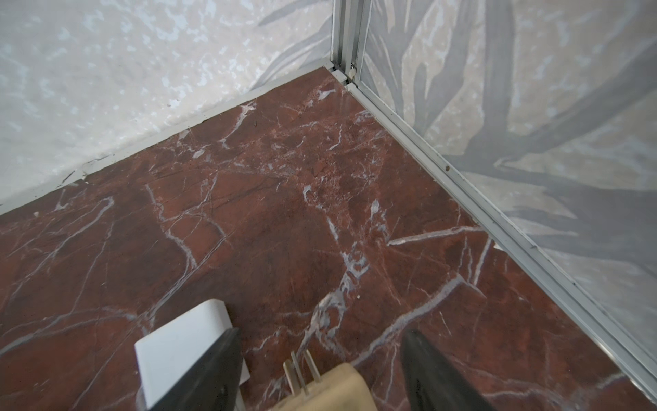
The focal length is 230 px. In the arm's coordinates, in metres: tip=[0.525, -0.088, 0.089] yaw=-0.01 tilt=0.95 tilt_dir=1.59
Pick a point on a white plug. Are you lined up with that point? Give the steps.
White plug: at (185, 351)
Where the gripper would land, going straight down: (326, 338)
Offset right in the picture ≈ -0.083 m
Offset up in the picture ≈ -0.007 m
Picture right, in the arm's axes = (cos(yaw), sin(yaw)) = (cos(-0.01), sin(-0.01)) = (1.000, -0.010)
Picture up, in the arm's axes = (-sin(yaw), cos(yaw)) = (0.010, 1.000)
Move = offset right * picture right + offset up * picture up = -0.083 * (1.000, -0.010) + (-0.007) * (0.010, 1.000) = (-0.083, -0.006) m
Target = tip + move = (0.525, -0.088) + (-0.083, -0.006) = (0.442, -0.094) m
Distance to move = sqrt((-0.083)^2 + (-0.006)^2) = 0.083 m
Lined up (within 0.02 m)? 0.083 >= 0.02, so no
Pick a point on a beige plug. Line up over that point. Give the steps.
Beige plug: at (334, 387)
Where the gripper would land, going straight down: (326, 338)
Offset right in the picture ≈ 0.005 m
Offset up in the picture ≈ -0.019 m
Picture right, in the arm's axes = (cos(yaw), sin(yaw)) = (cos(-0.01), sin(-0.01)) = (1.000, -0.010)
Picture up, in the arm's axes = (-sin(yaw), cos(yaw)) = (0.010, 1.000)
Move = offset right * picture right + offset up * picture up = 0.005 * (1.000, -0.010) + (-0.019) * (0.010, 1.000) = (0.005, -0.019) m
Target = tip + move = (0.525, -0.088) + (0.005, -0.019) = (0.530, -0.107) m
Distance to move = sqrt(0.005^2 + (-0.019)^2) = 0.01965 m
Lined up before the move (within 0.02 m)? 0.01965 < 0.02, so yes
